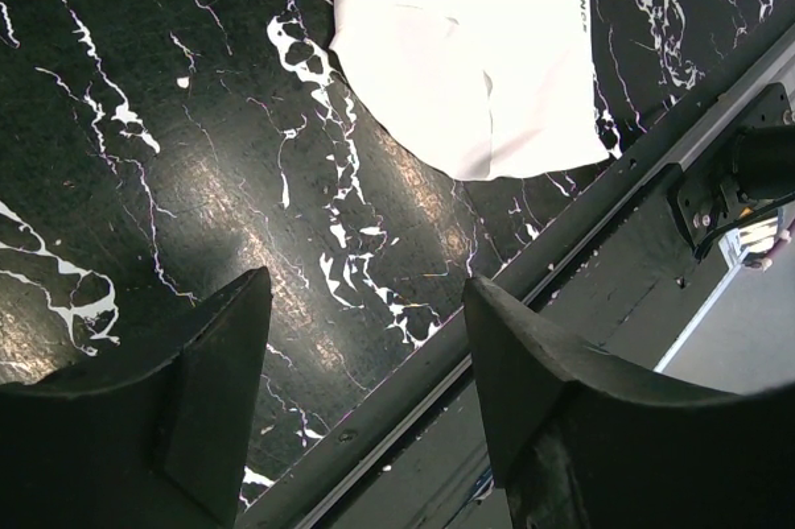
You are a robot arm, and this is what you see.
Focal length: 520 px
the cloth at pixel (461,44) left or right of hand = right
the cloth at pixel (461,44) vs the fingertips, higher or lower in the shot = higher
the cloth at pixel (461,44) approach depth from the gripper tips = 20.8 cm
